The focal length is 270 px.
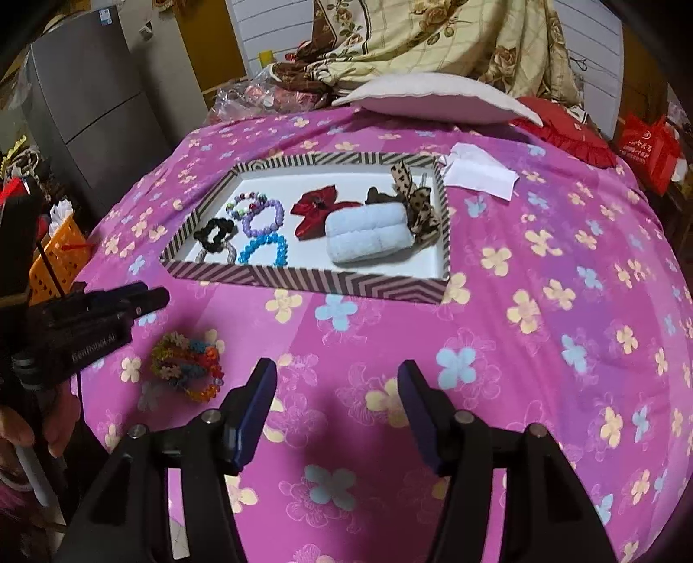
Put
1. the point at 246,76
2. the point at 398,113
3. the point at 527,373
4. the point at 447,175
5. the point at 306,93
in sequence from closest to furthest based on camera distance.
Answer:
the point at 527,373 < the point at 447,175 < the point at 398,113 < the point at 306,93 < the point at 246,76

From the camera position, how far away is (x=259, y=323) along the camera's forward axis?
25.1 centimetres

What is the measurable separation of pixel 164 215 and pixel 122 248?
110 millimetres

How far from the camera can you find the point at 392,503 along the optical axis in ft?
0.47

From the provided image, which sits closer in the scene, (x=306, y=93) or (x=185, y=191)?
(x=185, y=191)

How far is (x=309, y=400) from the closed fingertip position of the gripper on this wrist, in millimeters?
88

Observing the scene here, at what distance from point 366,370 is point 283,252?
6.28 inches

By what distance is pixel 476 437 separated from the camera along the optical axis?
6.3 cm

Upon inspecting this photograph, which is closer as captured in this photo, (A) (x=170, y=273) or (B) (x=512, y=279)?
(B) (x=512, y=279)

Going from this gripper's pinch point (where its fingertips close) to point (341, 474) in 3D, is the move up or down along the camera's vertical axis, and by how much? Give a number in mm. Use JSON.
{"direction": "down", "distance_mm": 94}

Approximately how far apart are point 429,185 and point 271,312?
10.58 inches

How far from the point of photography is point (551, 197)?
299 mm

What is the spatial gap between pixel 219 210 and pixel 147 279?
0.16 metres

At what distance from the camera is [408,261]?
0.26 meters

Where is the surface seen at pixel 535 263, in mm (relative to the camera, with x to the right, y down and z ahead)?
(230, -37, 237)

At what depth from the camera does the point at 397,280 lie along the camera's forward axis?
21.3 cm

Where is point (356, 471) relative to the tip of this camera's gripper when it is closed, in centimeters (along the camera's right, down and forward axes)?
(1.5, 9.1, 3.3)

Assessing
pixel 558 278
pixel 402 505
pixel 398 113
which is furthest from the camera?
pixel 398 113

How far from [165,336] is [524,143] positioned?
0.72 metres

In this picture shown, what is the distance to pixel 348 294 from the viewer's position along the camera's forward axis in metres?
0.25

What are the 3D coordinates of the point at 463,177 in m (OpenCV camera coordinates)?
(0.187, -0.173, 0.325)

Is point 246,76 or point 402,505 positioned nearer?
point 402,505

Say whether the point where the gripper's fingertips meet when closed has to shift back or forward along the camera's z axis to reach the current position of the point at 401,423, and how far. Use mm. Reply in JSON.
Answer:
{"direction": "forward", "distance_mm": 49}

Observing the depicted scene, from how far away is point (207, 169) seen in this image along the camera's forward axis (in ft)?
1.71

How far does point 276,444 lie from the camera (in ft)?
0.60

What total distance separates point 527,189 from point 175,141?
1964mm

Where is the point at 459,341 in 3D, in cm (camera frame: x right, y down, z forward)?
(10.7, 3.8, 20.7)
